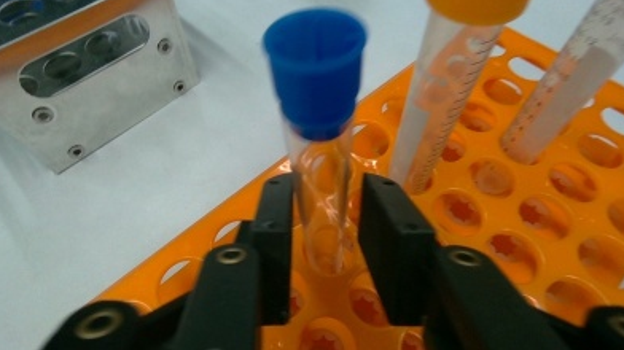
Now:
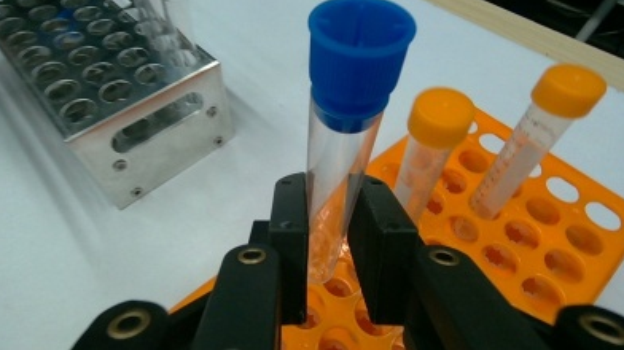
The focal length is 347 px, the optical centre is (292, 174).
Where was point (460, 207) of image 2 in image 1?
[488, 149]
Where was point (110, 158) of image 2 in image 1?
[25, 104]
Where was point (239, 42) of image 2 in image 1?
out of view
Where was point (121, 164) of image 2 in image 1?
[43, 113]
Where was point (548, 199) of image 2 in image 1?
[607, 136]
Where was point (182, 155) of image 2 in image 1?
[131, 103]
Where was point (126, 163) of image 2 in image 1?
[51, 111]
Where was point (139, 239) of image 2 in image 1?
[80, 209]
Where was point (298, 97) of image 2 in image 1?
hidden
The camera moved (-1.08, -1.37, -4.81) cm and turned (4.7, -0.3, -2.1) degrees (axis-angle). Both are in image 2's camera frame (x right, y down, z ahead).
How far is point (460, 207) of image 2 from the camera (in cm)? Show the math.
Match in image 1: (488, 149)
Lens distortion: small
Corrected for the turn = (488, 149) rotated by (-4.7, 0.3, 2.1) degrees = (490, 185)
Shift in x = 490 - 460 = 30 px
Pixels from centre = 490 - 292 = 198 px
Depth = (focal length × move right - pixels from centre × move ahead) / shift = (347 × (-1.08) - 198 × (-4.81)) / 30 = (-374.76 - (-952.38)) / 30 = 577.62 / 30 = 19.3 cm
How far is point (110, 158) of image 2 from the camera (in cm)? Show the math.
Match in image 1: (25, 104)
Lens distortion: small
Corrected for the turn = (25, 104) rotated by (-4.7, 0.3, 2.1) degrees = (34, 124)
Shift in x = 34 - 110 = -76 px
Pixels from centre = 34 - 292 = -258 px
Depth = (focal length × move right - pixels from centre × move ahead) / shift = (347 × (-1.08) - (-258) × (-4.81)) / (-76) = (-374.76 - 1240.98) / (-76) = -1615.74 / (-76) = 21.3 cm
